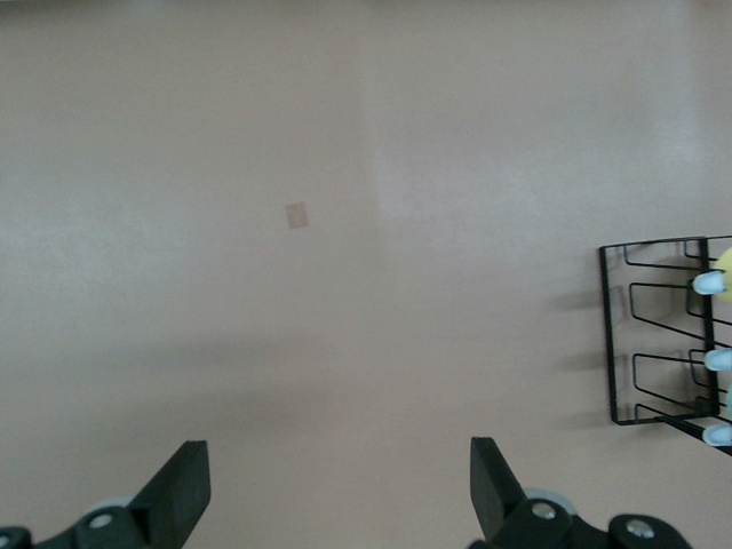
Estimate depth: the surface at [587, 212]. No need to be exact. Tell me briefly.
Roughly 55 centimeters.
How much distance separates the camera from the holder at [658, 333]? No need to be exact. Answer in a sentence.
The holder at [658, 333] sits about 56 centimeters away.
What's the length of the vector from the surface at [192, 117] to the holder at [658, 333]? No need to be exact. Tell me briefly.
roughly 64 centimeters
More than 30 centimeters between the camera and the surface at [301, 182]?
Yes.
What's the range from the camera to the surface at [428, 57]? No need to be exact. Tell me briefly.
Somewhere near 54 centimeters.
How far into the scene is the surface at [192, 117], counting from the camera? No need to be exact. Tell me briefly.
Approximately 54 centimeters.
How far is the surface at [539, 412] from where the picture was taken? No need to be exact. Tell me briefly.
Estimated at 56 centimeters.
